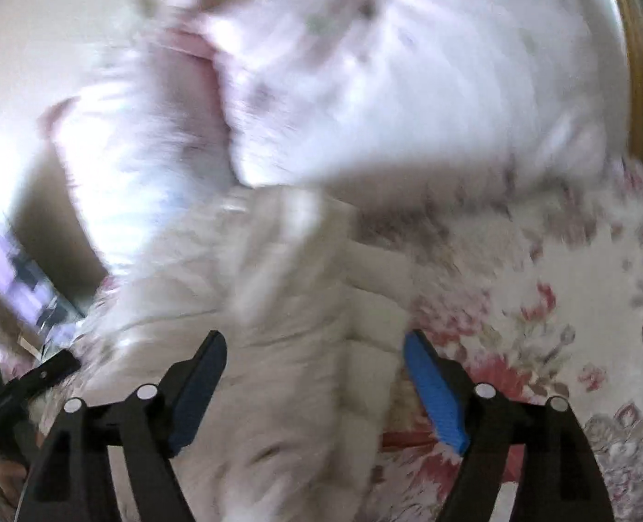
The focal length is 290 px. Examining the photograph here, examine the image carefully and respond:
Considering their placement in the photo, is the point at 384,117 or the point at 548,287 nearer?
the point at 548,287

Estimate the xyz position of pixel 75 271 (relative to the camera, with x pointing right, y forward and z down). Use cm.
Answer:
(-89.5, 75.3, 3.7)

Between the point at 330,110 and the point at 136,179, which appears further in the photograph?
the point at 136,179

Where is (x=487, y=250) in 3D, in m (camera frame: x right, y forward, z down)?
(0.172, 0.260, -0.011)

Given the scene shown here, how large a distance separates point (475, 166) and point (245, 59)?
1.111ft

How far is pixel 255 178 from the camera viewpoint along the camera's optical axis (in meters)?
0.395

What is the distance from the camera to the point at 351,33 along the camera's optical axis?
0.879ft

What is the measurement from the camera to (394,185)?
335 millimetres

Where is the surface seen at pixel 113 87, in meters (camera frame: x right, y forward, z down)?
(-0.366, 0.335, -0.311)

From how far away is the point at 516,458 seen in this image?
11.1 centimetres

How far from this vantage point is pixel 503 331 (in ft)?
0.641

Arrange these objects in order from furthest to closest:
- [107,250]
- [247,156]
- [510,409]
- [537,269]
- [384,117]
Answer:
[107,250]
[247,156]
[384,117]
[537,269]
[510,409]

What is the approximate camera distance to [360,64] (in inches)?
11.12

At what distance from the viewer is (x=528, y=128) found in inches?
9.83

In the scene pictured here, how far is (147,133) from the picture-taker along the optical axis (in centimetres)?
36.2

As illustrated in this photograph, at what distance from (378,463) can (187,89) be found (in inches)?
19.15

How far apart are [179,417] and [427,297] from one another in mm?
231

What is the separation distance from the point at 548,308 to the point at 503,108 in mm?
222

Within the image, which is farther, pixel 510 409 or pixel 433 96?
pixel 433 96

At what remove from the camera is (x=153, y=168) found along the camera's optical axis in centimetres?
39.0

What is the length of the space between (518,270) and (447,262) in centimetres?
7.6

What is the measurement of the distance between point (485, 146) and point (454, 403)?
0.315 metres

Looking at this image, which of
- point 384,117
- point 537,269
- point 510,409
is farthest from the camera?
point 384,117
